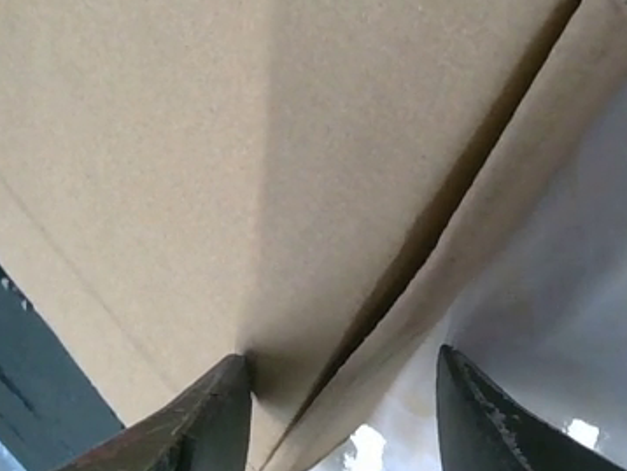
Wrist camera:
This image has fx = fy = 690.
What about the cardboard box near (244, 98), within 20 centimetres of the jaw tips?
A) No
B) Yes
B) Yes

